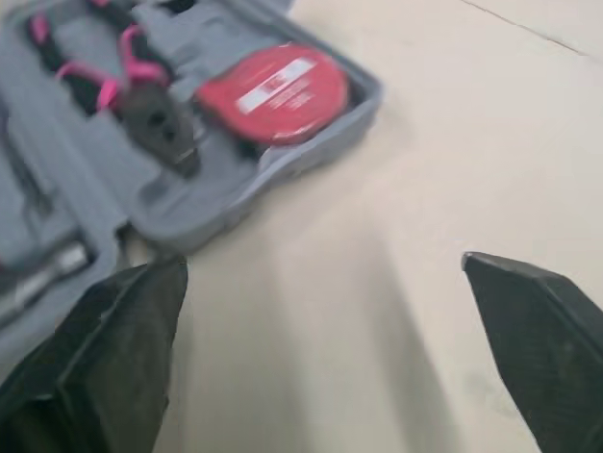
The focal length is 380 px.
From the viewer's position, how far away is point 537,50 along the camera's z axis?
203 millimetres

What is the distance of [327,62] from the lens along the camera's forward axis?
16.5cm

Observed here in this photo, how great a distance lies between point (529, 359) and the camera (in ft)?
0.235

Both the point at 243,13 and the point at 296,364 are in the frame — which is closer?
the point at 296,364

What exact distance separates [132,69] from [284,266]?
11.9cm

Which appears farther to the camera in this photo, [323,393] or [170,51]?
[170,51]

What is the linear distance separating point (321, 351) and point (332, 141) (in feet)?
0.269

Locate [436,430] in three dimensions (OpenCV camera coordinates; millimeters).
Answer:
(42, 63, 116)

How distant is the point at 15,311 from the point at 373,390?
12.3 centimetres

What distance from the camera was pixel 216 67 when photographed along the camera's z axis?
18.9 cm

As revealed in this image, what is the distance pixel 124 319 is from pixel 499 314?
0.075 m

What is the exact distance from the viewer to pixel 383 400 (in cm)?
12.1

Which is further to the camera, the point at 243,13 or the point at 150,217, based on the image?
the point at 243,13

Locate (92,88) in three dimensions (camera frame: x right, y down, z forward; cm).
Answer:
(-10.0, -6.6, 18.0)

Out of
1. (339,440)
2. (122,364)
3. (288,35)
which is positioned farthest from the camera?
(288,35)

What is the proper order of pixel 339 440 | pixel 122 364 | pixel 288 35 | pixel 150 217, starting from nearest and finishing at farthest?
pixel 122 364, pixel 339 440, pixel 150 217, pixel 288 35

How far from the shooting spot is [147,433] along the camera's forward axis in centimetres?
6.7

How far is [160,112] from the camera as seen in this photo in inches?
6.55

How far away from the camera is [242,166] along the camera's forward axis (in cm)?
16.1

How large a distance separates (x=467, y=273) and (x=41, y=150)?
0.571 feet

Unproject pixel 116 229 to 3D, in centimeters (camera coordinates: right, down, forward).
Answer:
(-6.7, 0.1, 13.8)

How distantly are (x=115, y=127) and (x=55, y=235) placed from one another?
0.180 feet

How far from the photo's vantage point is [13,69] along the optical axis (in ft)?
0.619
